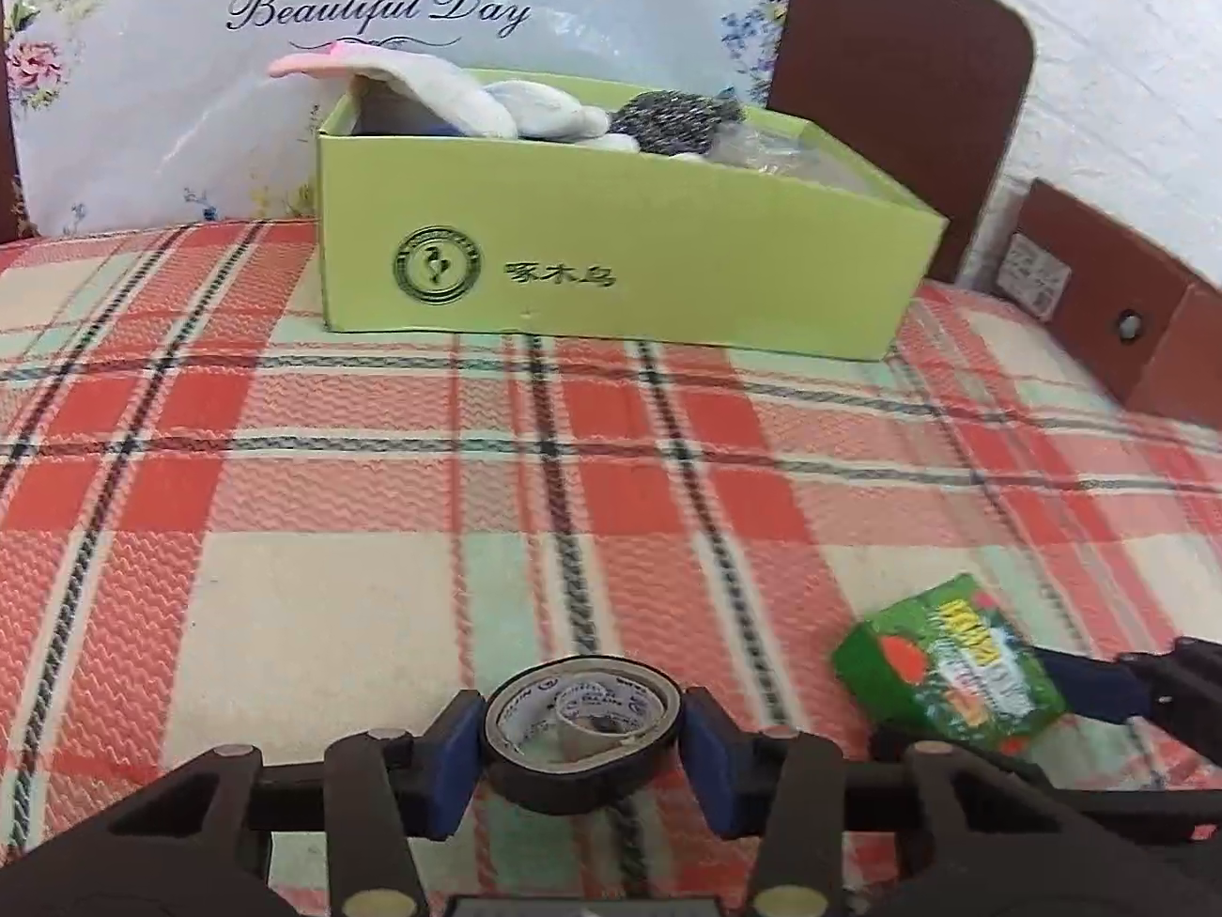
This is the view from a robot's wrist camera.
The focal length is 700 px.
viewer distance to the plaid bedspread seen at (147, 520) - 19 centimeters.
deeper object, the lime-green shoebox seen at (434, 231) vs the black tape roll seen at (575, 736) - The lime-green shoebox.
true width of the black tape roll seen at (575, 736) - 4 centimeters.
